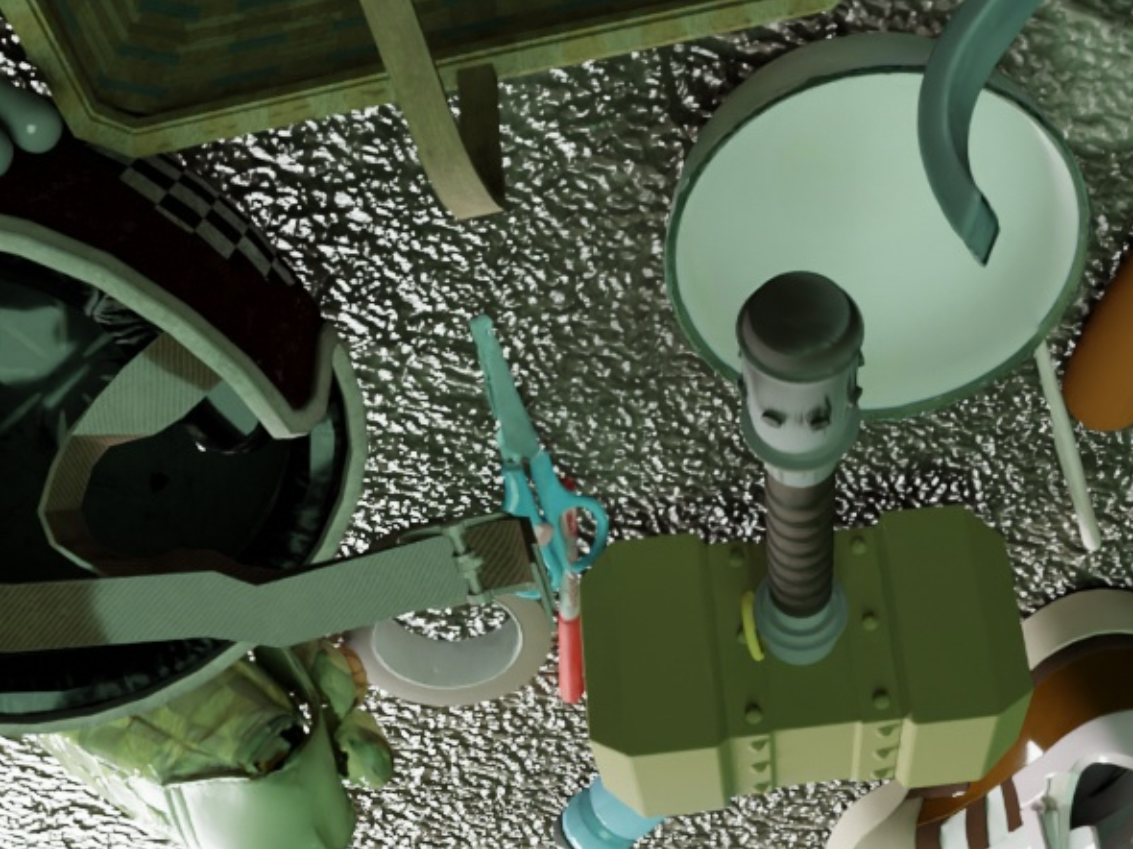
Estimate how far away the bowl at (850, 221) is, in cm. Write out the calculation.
Opposite edges: (667, 224), (1090, 224)
Real size across the line of sight ≈ 15.7 cm
Size in pixels = 1090 − 667 = 423 px
Focal length ≈ 1760 px
Distance from the camera = focal length × real size ÷ size in pixels = 1760 × 15.7 ÷ 423 = 65.3 cm
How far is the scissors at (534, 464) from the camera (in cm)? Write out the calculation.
Opposite edges: (470, 320), (592, 564)
Real size across the line of sight ≈ 11.6 cm
Size in pixels = √((592 − 470)² + (564 − 320)²) = 273 px
Distance from the camera = focal length × real size ÷ size in pixels = 1760 × 11.6 ÷ 273 = 74.8 cm
